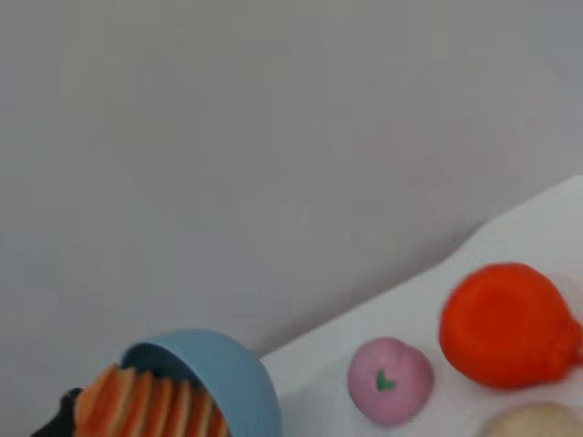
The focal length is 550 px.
1. Estimate, in the real 3D scene, the distance from the spot at <314, 306> to the spot at <421, 137>. In inches, please. Number only.
9.5
2. Assess if the spot at <59, 252> is at a larger distance from the camera than the spot at <421, 137>.
yes
3. What's the as-the-crow-flies distance from the spot at <300, 273> to the spot at <401, 107>? In inches, please. Number only.
8.7
